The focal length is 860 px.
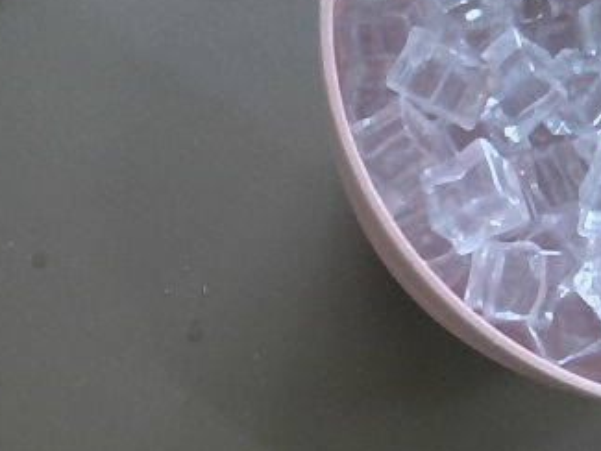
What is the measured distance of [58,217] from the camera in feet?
1.014

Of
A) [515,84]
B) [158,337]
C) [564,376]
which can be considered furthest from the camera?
[158,337]

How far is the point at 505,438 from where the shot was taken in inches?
12.44

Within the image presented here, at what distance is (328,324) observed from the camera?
1.034 ft

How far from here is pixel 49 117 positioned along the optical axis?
1.037 ft

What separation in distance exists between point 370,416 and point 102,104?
151 millimetres

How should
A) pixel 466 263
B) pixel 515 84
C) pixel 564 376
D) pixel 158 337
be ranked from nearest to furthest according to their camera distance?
pixel 564 376, pixel 466 263, pixel 515 84, pixel 158 337

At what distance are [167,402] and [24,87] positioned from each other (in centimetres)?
12.4

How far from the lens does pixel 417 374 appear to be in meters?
0.317

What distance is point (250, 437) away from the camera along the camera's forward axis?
12.00 inches

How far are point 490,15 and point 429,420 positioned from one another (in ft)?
0.474

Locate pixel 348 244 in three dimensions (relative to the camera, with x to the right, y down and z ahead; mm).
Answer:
(18, 7, 323)

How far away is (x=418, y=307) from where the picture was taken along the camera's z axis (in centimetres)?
32.1

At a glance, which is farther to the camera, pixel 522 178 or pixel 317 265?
pixel 317 265

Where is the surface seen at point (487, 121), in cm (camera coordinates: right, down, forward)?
(5.8, -3.2, 26.7)

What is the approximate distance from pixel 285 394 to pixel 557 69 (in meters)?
0.145

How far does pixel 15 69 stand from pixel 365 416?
17.9 cm

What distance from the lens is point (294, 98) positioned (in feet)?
1.087

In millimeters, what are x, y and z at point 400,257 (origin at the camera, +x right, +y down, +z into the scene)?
(25, 8, 218)

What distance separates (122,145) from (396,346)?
0.125 m

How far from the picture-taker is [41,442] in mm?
295

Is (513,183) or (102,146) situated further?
(102,146)

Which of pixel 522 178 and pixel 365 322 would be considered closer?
pixel 522 178
